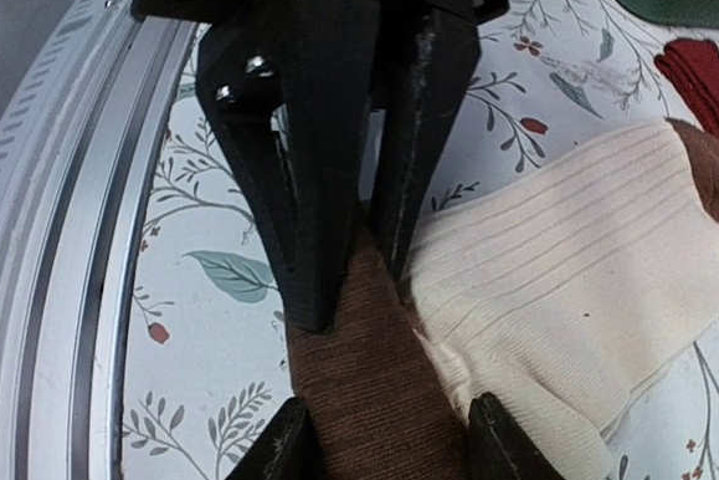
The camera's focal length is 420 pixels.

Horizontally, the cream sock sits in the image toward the right.
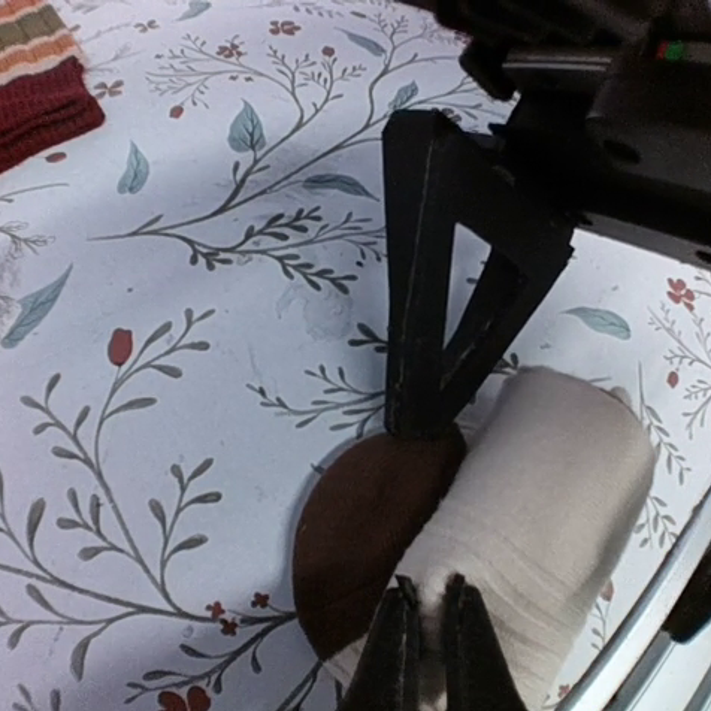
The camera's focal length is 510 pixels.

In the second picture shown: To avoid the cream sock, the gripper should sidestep left.
